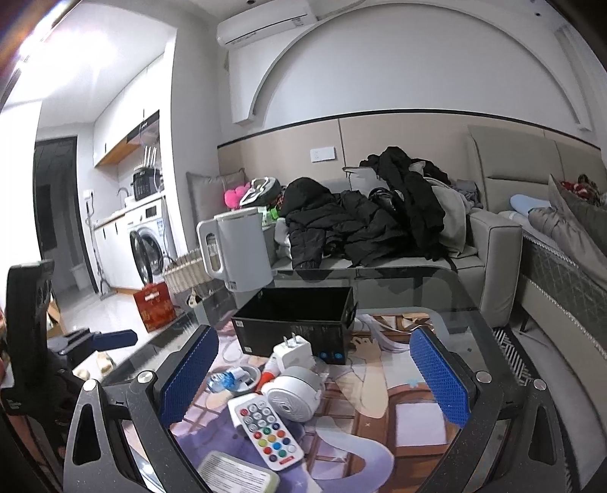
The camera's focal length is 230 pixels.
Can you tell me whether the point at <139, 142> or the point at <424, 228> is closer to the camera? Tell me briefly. That would be the point at <424, 228>.
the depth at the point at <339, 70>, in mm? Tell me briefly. Looks like 1281 mm.
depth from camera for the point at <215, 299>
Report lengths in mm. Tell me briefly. I'd say 603 mm.
